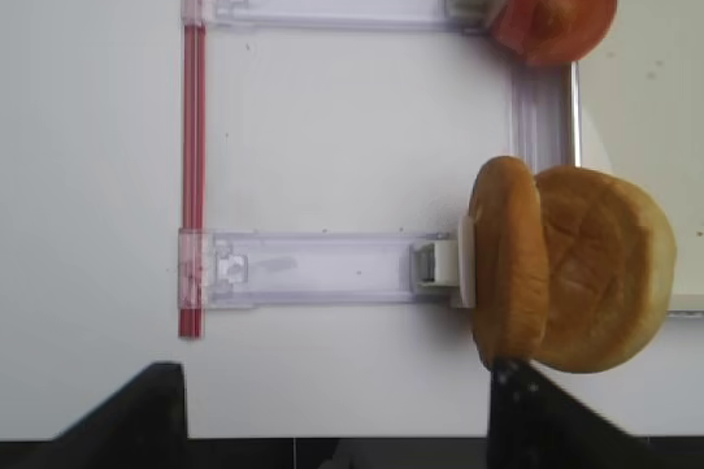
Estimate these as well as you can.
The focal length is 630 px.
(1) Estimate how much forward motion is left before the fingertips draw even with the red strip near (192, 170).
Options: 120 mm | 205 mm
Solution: 205 mm
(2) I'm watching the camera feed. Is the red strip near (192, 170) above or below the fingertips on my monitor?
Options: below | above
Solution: above
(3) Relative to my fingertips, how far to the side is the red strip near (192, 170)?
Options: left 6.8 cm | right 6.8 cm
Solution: left 6.8 cm
